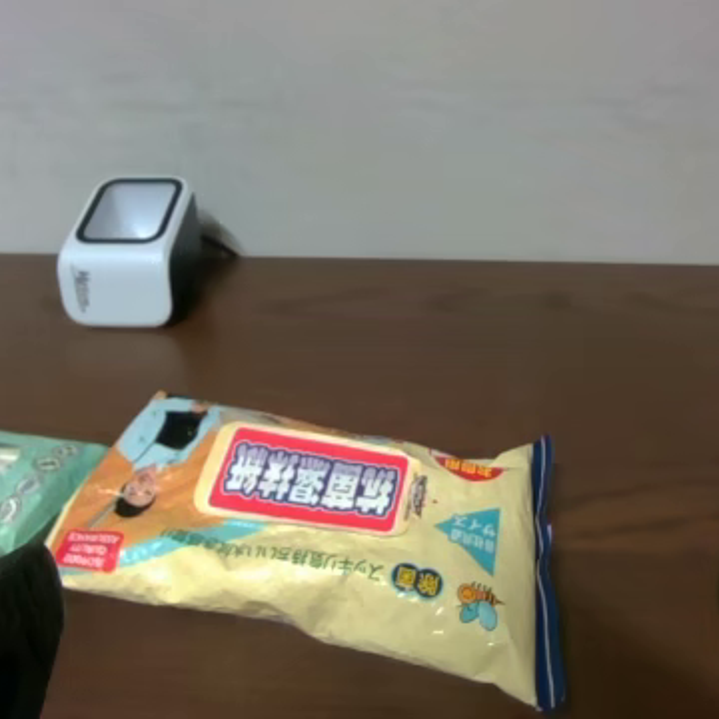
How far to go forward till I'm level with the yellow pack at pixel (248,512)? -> 14.7 centimetres
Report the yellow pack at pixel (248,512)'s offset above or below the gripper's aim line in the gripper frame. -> 10.1 centimetres down
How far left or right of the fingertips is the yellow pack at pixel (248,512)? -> 5.3 centimetres to the left
